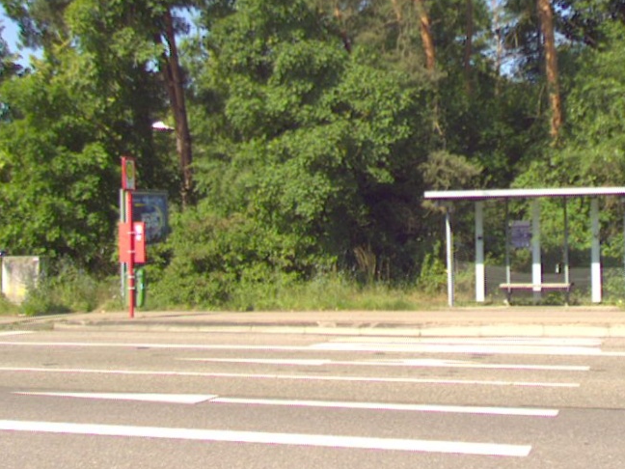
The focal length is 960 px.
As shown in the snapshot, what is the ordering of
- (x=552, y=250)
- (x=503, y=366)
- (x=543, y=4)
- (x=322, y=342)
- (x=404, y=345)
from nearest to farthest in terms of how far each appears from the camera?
(x=503, y=366) → (x=404, y=345) → (x=322, y=342) → (x=552, y=250) → (x=543, y=4)

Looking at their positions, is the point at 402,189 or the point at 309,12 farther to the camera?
the point at 402,189

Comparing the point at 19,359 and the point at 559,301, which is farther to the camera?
the point at 559,301

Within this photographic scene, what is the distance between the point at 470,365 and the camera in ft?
36.2

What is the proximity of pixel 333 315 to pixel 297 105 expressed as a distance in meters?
5.73

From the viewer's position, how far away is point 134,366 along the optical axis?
11.6 metres

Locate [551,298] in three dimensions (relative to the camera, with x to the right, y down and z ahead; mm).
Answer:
(5412, 1405, 21576)

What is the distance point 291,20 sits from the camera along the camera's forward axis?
23.2 meters

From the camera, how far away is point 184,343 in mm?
14919

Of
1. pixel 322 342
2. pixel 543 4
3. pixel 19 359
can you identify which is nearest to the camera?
pixel 19 359

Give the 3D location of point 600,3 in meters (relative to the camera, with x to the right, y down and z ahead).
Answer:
(11.86, -9.22, 38.74)

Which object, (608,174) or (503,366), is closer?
(503,366)

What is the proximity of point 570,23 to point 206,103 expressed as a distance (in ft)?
50.4

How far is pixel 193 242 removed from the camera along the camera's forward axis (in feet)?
77.5

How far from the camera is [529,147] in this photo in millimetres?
27715

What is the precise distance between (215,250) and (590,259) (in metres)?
8.42

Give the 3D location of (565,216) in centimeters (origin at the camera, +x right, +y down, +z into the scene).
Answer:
(556, -39, 2079)

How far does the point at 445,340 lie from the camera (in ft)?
48.9

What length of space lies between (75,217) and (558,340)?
14.7 metres

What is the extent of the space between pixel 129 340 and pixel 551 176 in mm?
13988

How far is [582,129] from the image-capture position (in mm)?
25410

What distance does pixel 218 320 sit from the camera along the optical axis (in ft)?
59.9

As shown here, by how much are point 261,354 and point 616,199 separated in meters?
13.4
